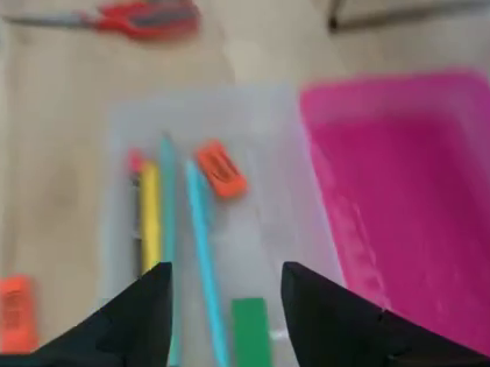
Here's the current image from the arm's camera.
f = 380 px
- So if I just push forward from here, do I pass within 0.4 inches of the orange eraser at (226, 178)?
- Nope.
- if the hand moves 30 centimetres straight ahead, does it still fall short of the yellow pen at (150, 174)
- Nope.
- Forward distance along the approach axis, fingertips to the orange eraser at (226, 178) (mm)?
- 160 millimetres.
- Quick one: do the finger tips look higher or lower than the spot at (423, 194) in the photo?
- Lower.
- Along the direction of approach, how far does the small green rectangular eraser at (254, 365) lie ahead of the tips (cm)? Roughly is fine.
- 7 centimetres.
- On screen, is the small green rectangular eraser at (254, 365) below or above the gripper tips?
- Below.
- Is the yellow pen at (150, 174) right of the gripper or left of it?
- Left.
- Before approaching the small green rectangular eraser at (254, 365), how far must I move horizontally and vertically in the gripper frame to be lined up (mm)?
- Right: 25 millimetres, down: 99 millimetres.
